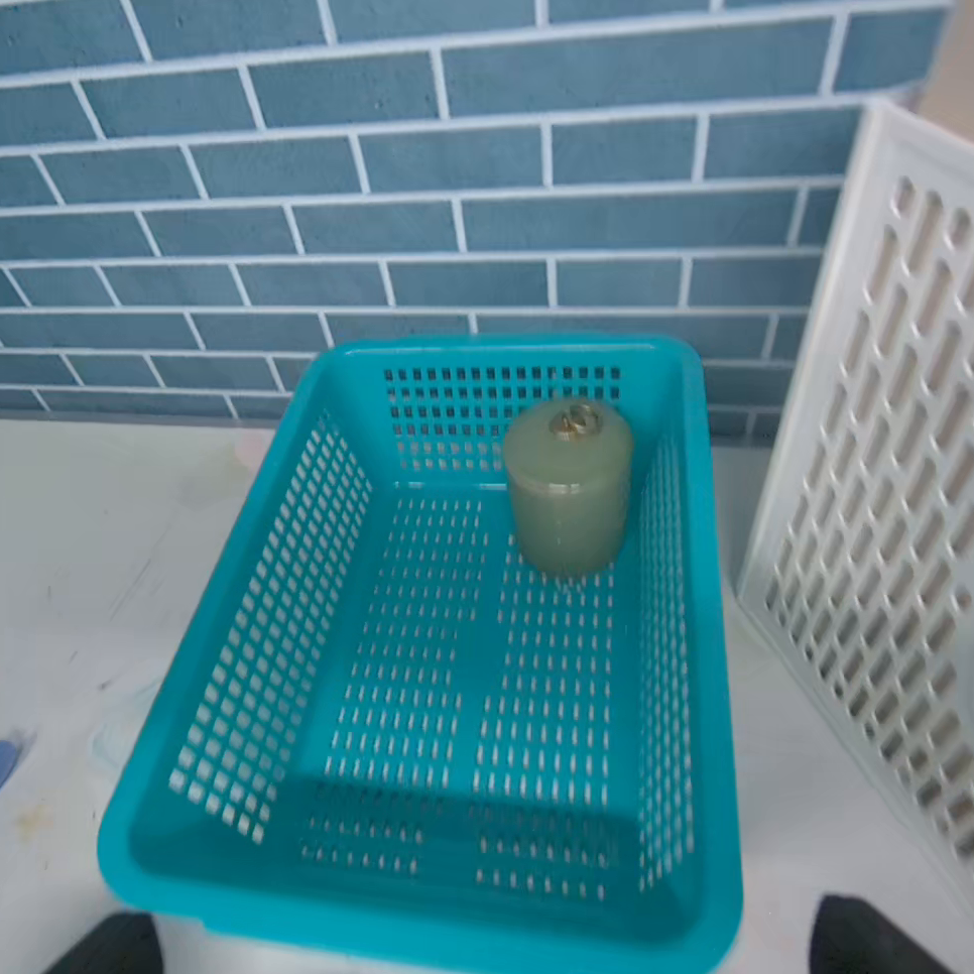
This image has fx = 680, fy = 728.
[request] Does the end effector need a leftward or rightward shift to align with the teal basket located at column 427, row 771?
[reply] left
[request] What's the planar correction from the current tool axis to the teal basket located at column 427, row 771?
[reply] left 2.3 cm; down 21.0 cm
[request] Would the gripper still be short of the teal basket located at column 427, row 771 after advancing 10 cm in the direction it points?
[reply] yes
